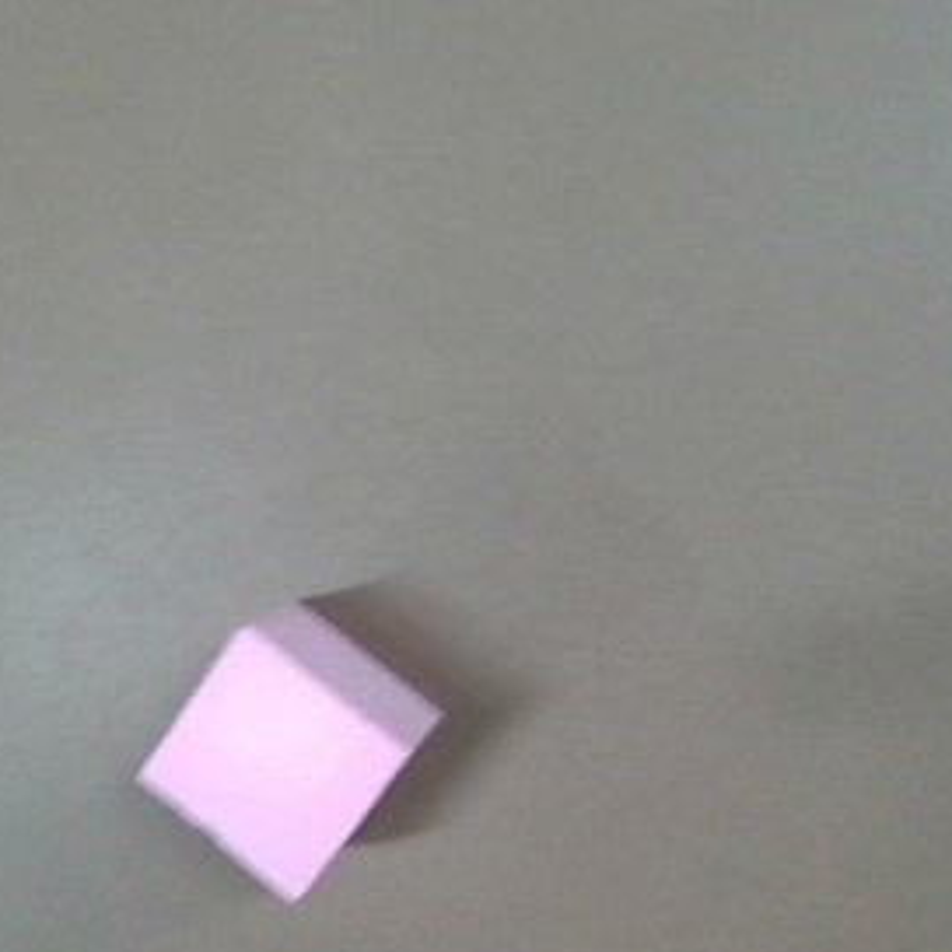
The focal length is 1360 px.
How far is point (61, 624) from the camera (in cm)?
47.6
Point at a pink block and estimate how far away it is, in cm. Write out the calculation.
Pixel: (302, 729)
Edge pixels: (212, 838), (359, 651)
Size in the image = sqrt((359 - 212)^2 + (838 - 651)^2) = 238 px
Real size ≈ 7.6 cm
Depth = focal length * real size / size in the image = 1360 * 7.6 / 238 = 43.4 cm
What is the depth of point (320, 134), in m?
0.428
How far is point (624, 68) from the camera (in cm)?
40.5
